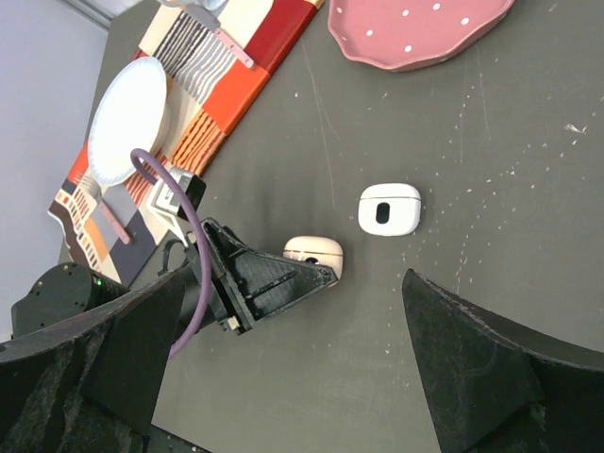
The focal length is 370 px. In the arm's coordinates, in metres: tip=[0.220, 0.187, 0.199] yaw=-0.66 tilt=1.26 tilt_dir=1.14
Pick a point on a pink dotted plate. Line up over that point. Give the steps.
Pink dotted plate: at (394, 35)
Spot straight below the gripper: (428, 313)
Error right in the image ≈ 0.002 m
Error up in the image ≈ 0.263 m
Image right, in the arm's axes = (cos(yaw), sin(yaw)) = (cos(-0.66), sin(-0.66)) = (0.790, -0.613)
Image up, in the arm's axes = (-sin(yaw), cos(yaw)) = (0.613, 0.790)
Move = error right × image right + error up × image up = 0.002 × (0.790, -0.613) + 0.263 × (0.613, 0.790) = (0.163, 0.207) m
Target = tip + move = (0.220, 0.187) + (0.163, 0.207) = (0.383, 0.394) m
Distance to move = √(0.163² + 0.207²) = 0.263 m
Lined up before moving (within 0.02 m)? 0.263 ≥ 0.02, so no
